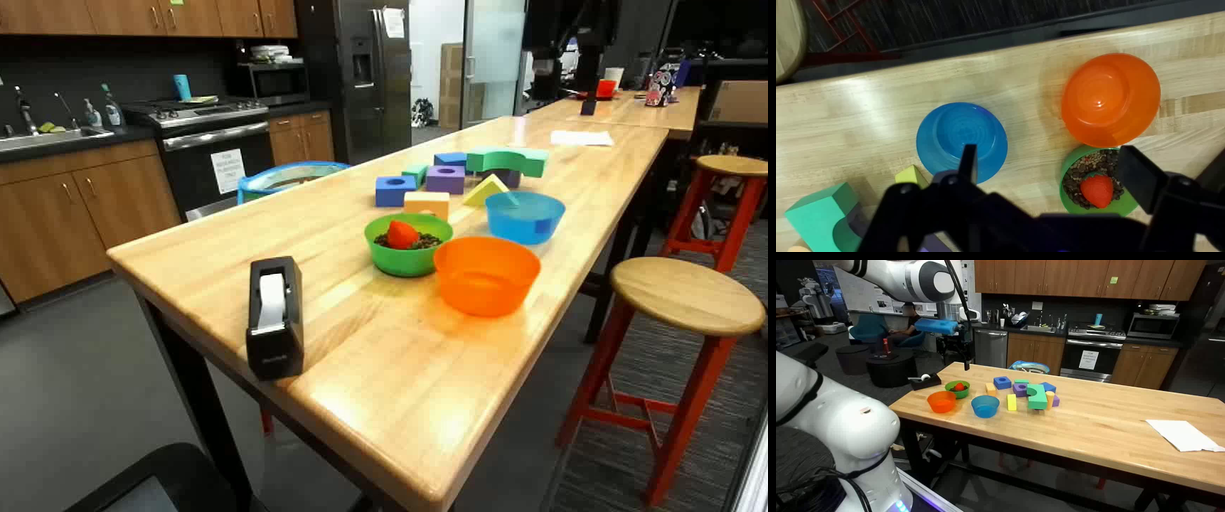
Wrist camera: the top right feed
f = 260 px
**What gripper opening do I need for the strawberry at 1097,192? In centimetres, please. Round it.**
About 4cm

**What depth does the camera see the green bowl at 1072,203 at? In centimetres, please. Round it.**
About 38cm

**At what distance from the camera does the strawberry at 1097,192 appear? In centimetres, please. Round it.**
About 35cm

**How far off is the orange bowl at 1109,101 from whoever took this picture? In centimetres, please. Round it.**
About 36cm

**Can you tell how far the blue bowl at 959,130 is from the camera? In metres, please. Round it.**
About 0.37m

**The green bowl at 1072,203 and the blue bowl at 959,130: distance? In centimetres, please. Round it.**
About 20cm

